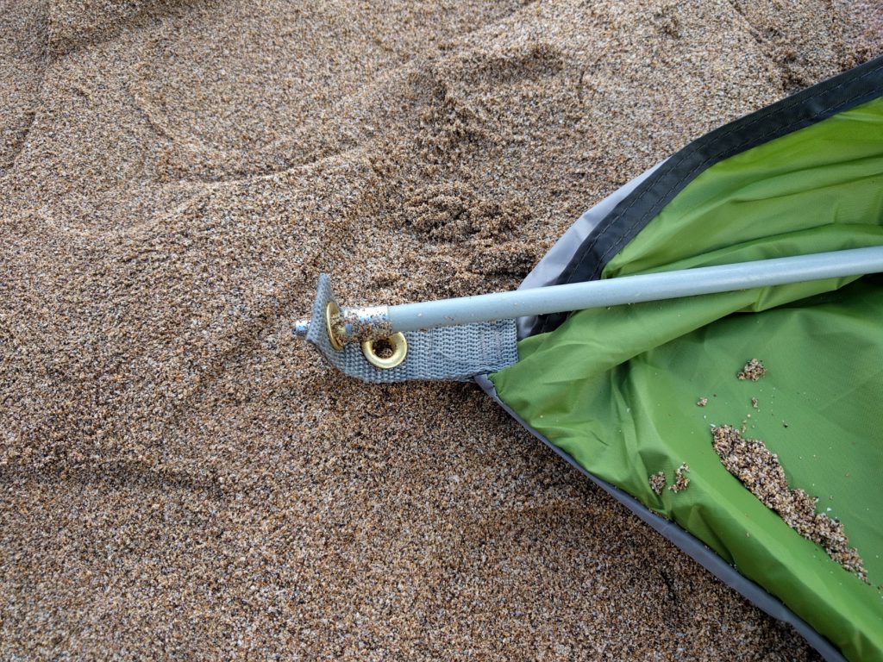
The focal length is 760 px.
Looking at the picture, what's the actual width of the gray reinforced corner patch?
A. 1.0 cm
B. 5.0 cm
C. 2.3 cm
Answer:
C
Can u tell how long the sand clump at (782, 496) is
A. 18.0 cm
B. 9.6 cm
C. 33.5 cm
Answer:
B
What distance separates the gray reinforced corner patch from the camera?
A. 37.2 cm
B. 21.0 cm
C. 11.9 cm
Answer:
A
